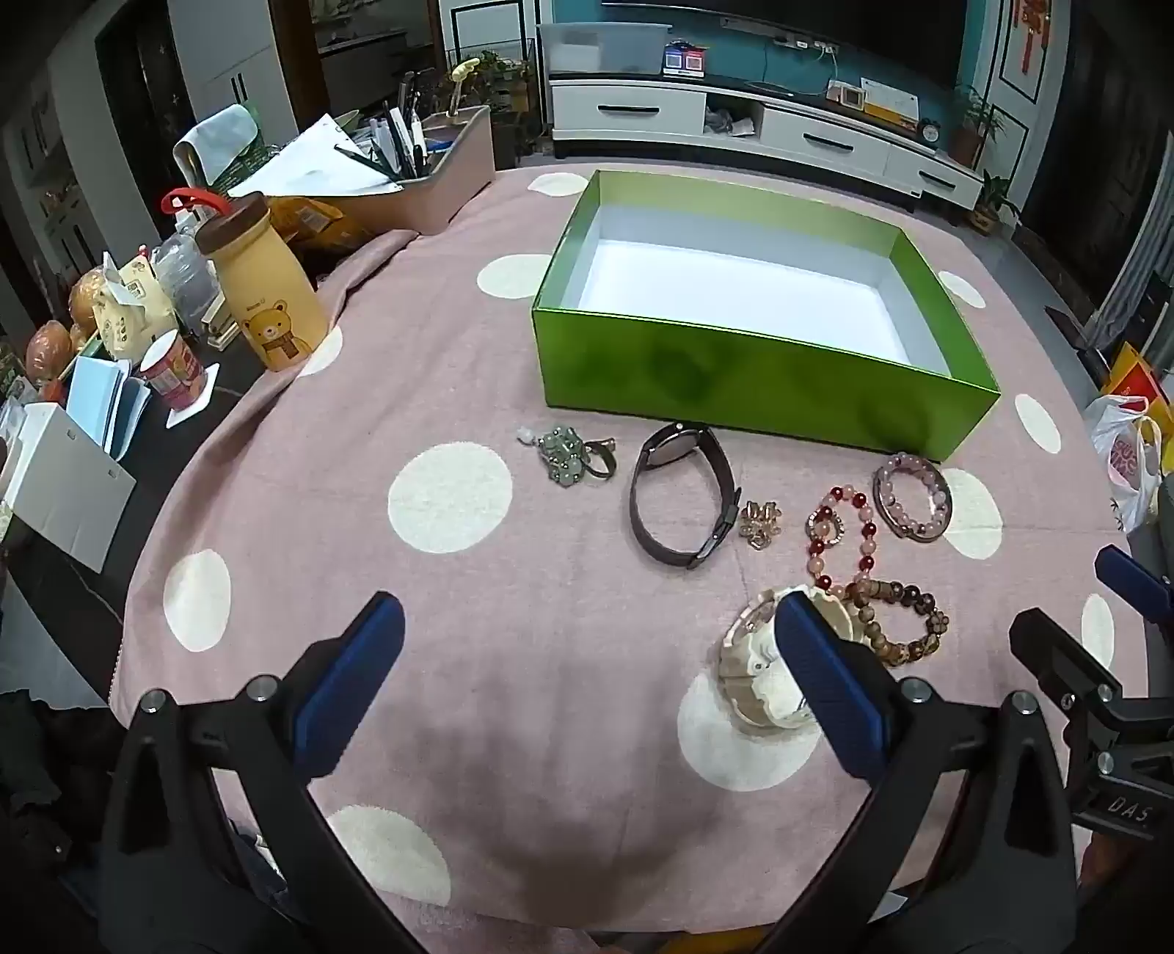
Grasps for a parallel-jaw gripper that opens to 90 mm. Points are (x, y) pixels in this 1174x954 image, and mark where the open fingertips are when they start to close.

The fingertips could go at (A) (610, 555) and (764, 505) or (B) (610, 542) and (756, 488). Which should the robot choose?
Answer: B

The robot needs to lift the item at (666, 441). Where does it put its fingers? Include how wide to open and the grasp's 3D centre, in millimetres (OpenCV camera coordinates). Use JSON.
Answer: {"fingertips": [[619, 530], [742, 483]], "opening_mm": 71, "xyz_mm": [49, 20, 224]}

